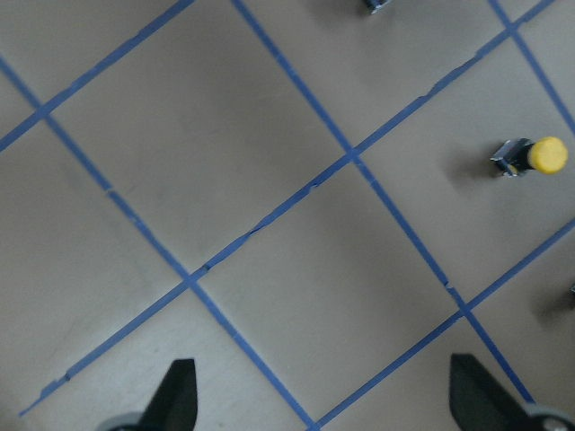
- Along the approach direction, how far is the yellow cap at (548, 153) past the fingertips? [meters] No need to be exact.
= 0.28
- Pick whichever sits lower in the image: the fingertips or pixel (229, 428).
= pixel (229, 428)
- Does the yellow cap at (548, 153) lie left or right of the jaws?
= right
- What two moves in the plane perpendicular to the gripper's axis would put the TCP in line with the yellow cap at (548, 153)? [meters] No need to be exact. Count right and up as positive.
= 0.25, 0.09
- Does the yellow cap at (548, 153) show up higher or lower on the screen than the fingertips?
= higher
